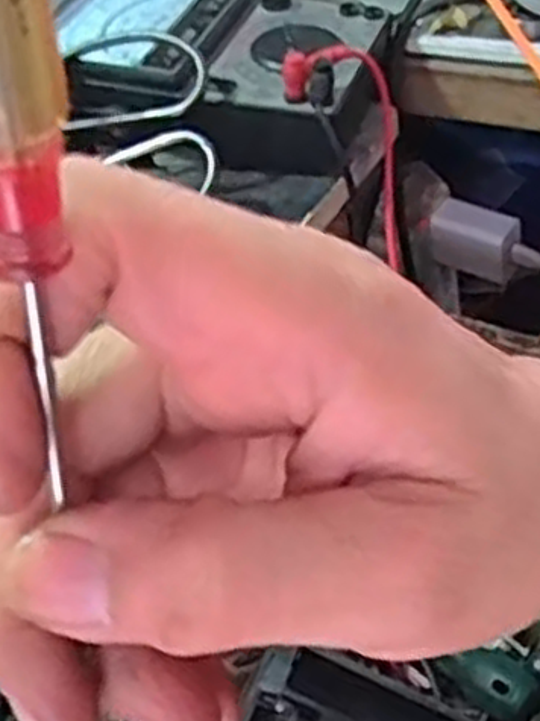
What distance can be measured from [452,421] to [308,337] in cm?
3.0

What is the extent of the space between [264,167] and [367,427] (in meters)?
0.339

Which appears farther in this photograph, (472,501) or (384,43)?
(384,43)

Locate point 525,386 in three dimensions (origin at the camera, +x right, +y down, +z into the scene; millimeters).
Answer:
(51, 5, 200)

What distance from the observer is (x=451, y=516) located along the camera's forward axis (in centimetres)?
16.8

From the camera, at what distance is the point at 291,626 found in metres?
0.160

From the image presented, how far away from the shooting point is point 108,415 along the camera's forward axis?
0.563 ft

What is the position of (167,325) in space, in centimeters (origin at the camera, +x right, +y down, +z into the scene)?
(-1.5, -0.6, 15.6)

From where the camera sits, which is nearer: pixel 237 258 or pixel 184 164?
pixel 237 258

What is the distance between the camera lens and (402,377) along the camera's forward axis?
0.538 ft

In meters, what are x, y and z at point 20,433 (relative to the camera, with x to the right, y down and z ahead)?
(-0.035, 0.010, 0.151)

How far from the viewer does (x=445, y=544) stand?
0.547ft

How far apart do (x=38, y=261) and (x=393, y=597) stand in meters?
0.075

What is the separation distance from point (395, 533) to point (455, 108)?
0.415 meters

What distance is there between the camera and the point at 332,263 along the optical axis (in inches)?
6.32

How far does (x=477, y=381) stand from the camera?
0.602 feet

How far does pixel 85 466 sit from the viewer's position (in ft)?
0.562

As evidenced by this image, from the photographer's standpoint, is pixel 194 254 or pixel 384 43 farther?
pixel 384 43

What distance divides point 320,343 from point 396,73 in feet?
1.352

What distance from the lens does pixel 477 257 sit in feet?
2.038

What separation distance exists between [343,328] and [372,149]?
353 mm
